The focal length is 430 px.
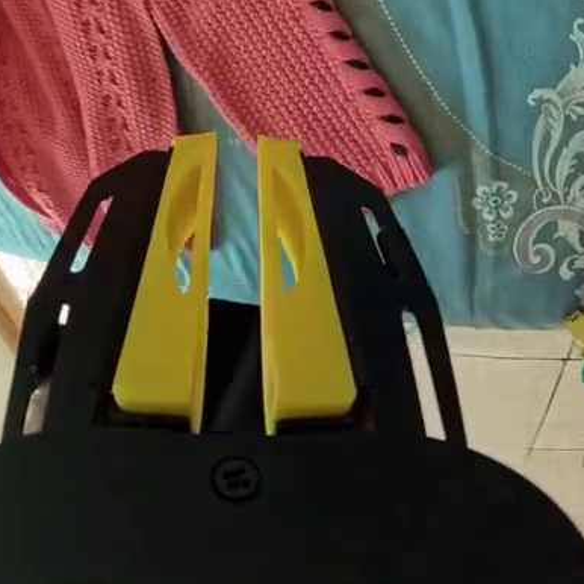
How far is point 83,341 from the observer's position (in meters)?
0.069

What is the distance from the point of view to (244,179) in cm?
23.2

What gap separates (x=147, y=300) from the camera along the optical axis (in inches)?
3.00

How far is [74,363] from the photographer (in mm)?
67

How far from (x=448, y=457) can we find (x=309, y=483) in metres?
0.020

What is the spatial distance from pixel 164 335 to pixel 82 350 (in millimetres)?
14

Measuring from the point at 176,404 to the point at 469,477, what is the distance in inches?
1.75

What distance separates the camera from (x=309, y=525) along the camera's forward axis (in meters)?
0.052

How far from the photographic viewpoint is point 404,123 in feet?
0.573

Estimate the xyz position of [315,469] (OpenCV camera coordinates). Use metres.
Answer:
(0.003, 0.024, 0.057)

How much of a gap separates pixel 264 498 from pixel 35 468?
0.098 feet

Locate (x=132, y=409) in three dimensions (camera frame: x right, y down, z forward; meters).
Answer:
(-0.025, 0.020, 0.066)

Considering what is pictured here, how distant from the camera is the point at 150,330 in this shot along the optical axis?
2.86 inches

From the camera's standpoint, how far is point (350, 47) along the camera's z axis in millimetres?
160

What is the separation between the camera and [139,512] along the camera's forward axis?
0.050 m

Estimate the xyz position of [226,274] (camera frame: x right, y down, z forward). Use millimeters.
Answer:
(-44, -11, 288)
